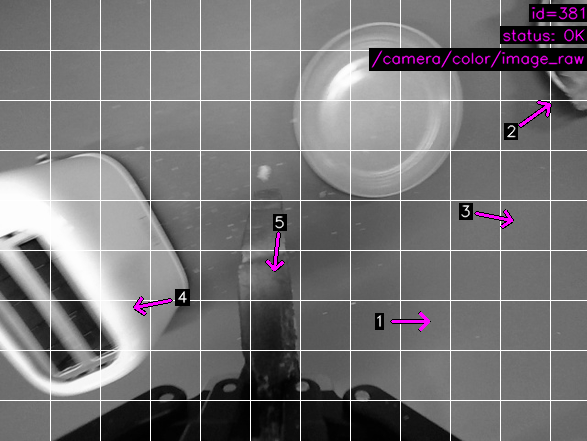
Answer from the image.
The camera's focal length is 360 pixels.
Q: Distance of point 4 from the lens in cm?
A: 34.7
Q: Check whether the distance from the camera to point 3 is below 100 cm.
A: yes
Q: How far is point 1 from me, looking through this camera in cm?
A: 52.9
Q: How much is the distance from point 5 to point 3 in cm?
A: 47.5
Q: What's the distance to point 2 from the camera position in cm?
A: 45.1
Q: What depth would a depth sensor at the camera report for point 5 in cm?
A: 13.0
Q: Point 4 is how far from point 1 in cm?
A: 40.5
